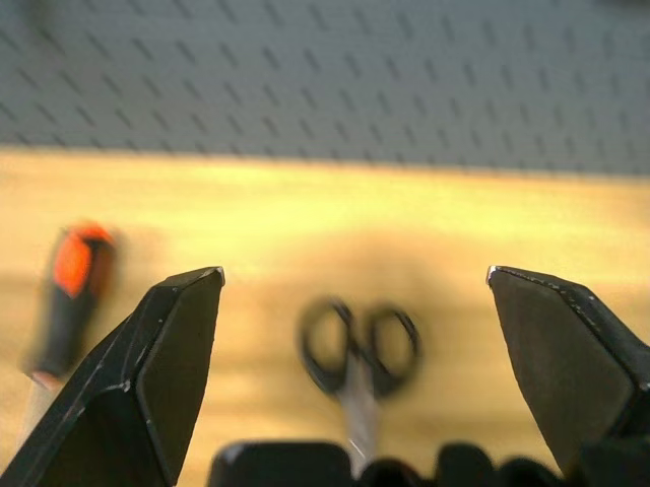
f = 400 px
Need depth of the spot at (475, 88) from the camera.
Maybe 10.1 inches.

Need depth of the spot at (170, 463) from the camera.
Maybe 2.8 inches.

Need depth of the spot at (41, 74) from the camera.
Maybe 9.6 inches.

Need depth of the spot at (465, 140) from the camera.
Maybe 11.3 inches.

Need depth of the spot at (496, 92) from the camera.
Maybe 10.2 inches.

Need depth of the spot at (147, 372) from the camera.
Maybe 2.5 inches.

